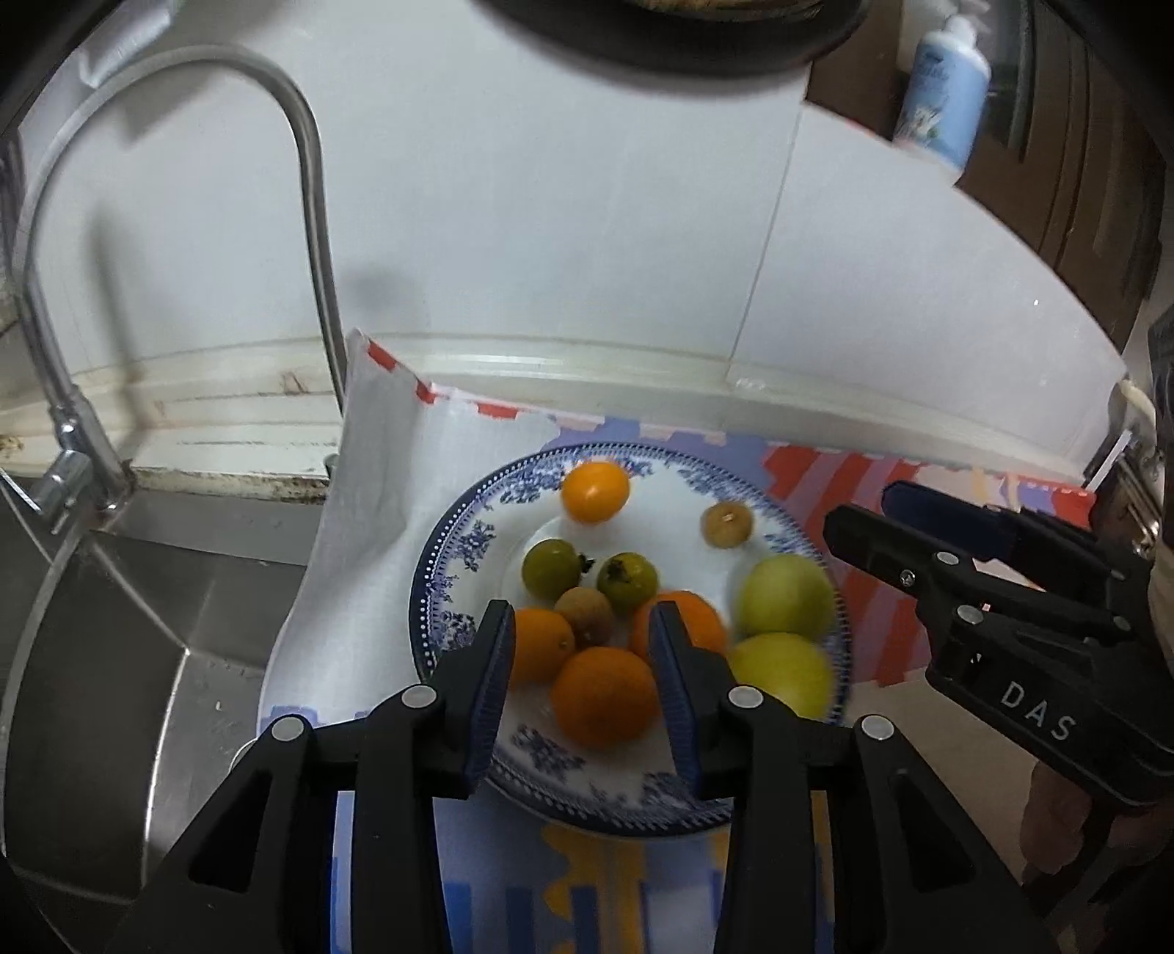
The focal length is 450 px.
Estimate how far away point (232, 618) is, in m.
0.194
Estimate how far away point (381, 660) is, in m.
0.177
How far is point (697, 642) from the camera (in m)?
0.167
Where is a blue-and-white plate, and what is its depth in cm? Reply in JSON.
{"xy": [448, 580], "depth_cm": 19.9}
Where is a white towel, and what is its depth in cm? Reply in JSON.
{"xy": [367, 514], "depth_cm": 19.9}
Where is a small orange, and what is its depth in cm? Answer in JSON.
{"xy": [595, 492], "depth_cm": 23.2}
